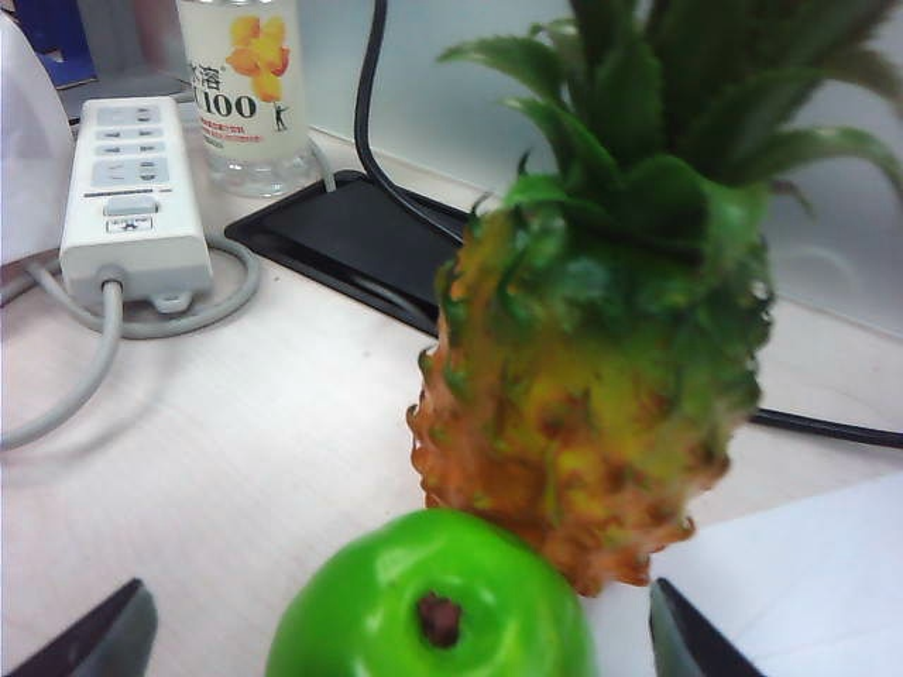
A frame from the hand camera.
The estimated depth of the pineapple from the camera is 14.7 centimetres.
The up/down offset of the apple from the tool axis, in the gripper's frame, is 3.4 centimetres down.
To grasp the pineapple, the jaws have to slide right.
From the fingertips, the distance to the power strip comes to 27.3 centimetres.
